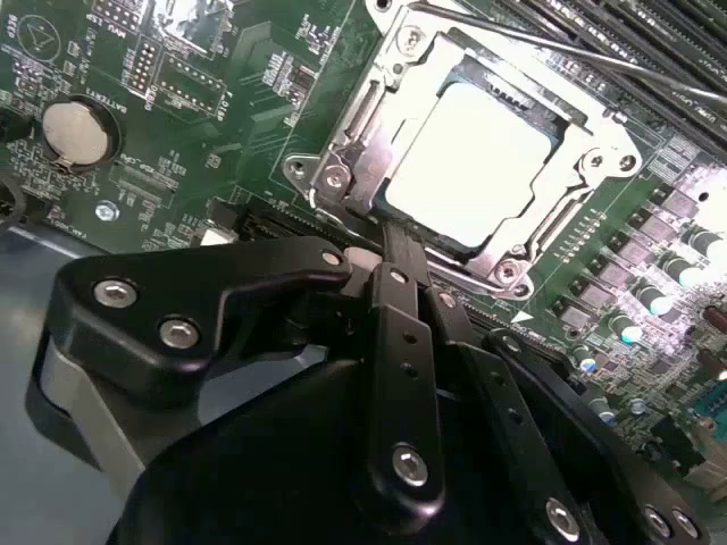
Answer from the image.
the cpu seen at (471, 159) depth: 14.7 centimetres
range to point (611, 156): 15.0 centimetres
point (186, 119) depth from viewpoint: 14.7 centimetres
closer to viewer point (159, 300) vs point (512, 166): point (159, 300)
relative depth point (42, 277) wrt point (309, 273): 5.1 centimetres
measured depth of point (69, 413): 7.5 centimetres
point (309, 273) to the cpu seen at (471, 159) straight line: 7.5 centimetres
